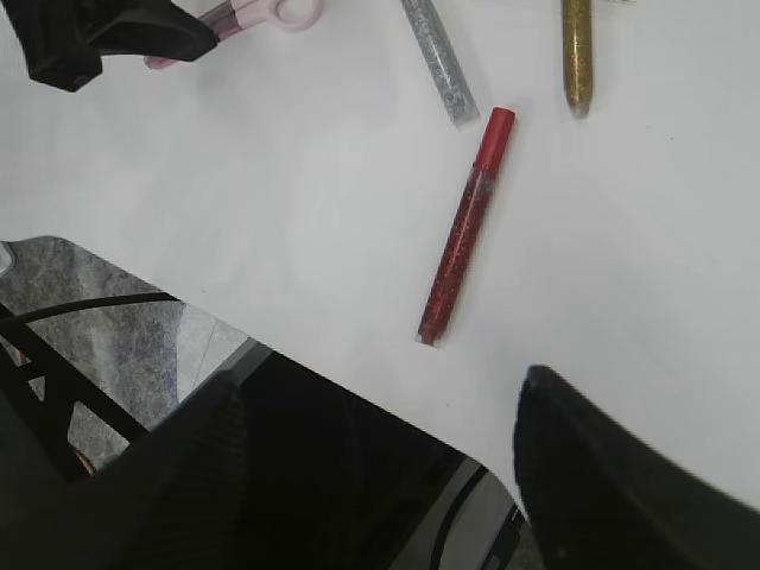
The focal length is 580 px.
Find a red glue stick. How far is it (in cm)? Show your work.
Position in the image: (464, 226)
Edge pixels: (427, 343), (506, 109)
Span in pixels = sqrt((506 - 427)**2 + (343 - 109)**2) = 247 px
Real span ~ 12.9 cm
Distance from the camera = focal length * real span / span in pixels = 580 * 12.9 / 247 = 30.3 cm
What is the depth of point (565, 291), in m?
0.302
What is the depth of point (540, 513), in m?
0.104
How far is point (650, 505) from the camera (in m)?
0.071
